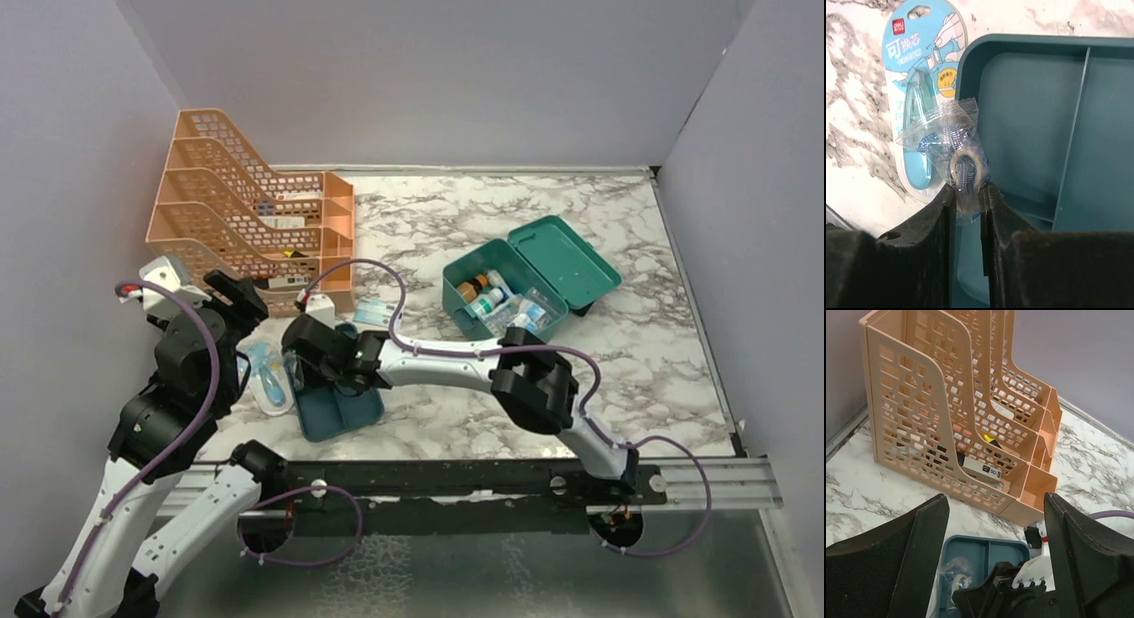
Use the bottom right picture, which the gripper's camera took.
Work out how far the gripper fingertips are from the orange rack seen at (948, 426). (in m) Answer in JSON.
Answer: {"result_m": 0.198}
